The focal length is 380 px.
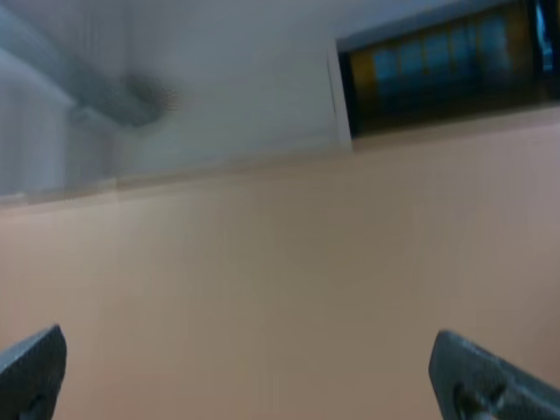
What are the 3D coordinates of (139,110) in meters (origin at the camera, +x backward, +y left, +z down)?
(-2.639, 1.012, -0.717)

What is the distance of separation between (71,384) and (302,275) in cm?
55.2

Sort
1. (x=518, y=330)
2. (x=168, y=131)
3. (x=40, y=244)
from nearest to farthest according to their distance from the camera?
1. (x=518, y=330)
2. (x=40, y=244)
3. (x=168, y=131)

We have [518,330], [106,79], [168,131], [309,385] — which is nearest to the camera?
[518,330]

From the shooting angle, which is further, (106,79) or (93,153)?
(93,153)

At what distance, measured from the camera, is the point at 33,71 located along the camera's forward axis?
2327 mm

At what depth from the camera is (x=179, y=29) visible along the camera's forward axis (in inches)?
107.26

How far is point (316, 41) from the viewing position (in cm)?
252.1

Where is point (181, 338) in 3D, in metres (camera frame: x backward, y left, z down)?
(-0.726, 0.193, 0.253)

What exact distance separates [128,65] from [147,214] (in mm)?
2476

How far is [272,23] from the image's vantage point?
258.4 centimetres

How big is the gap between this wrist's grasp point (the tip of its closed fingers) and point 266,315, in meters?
0.620

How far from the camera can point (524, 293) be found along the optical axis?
23.14 inches

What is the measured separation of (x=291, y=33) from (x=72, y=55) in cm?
140.5

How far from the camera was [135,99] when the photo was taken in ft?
8.563

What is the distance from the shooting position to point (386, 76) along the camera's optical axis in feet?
8.040

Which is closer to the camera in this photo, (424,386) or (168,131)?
(424,386)

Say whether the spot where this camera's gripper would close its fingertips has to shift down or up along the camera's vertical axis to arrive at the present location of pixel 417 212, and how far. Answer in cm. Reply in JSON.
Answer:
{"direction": "up", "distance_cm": 3.0}

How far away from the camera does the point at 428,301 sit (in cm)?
62.4

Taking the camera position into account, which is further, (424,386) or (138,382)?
(138,382)

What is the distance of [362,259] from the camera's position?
65.8cm

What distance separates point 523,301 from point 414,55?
2.193 m

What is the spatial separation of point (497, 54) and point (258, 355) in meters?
2.402

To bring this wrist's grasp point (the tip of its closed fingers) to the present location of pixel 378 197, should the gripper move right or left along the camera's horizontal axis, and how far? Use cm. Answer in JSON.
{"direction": "right", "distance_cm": 17.3}

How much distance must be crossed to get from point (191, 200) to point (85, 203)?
26.3cm

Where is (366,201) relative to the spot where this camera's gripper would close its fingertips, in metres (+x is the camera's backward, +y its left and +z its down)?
(-0.566, -0.155, -0.049)

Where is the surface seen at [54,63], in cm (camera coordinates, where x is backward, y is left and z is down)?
(-213.9, 135.0, -87.7)
